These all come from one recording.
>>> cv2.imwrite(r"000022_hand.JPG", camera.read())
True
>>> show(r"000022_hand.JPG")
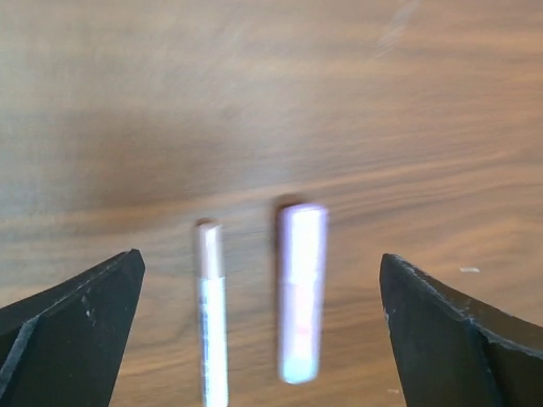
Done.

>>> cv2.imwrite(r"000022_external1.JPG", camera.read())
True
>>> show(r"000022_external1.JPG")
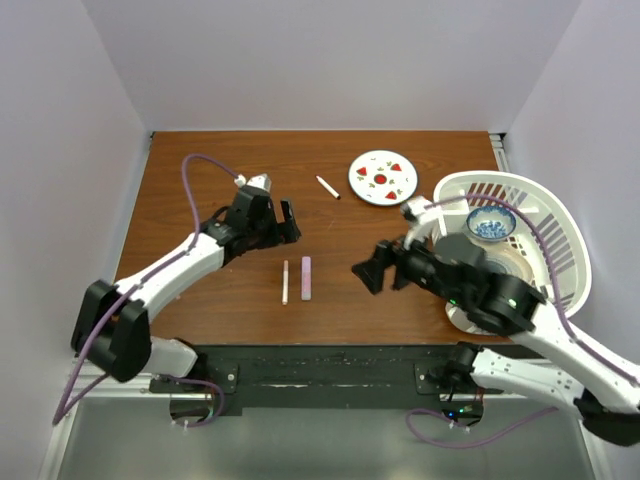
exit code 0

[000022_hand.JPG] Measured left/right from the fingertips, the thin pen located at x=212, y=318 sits 0.032 m left.
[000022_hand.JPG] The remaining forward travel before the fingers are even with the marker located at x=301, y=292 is 0.040 m.
